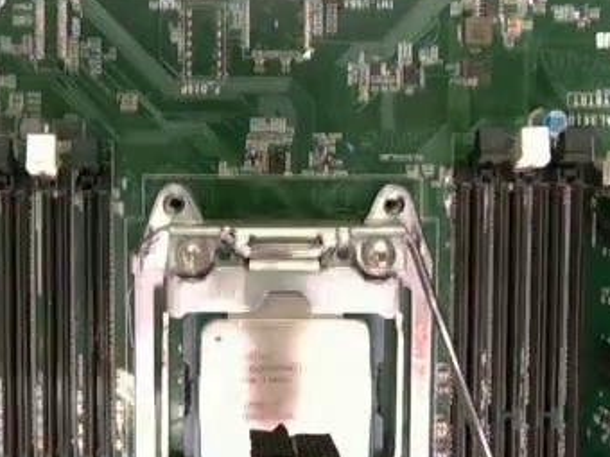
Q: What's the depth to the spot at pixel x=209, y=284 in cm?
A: ~17.4 cm
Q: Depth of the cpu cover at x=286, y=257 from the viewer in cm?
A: ~17.6 cm
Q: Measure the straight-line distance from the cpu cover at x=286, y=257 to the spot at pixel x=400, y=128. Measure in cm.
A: ~4.4 cm
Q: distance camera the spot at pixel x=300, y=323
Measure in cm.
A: ~17.6 cm
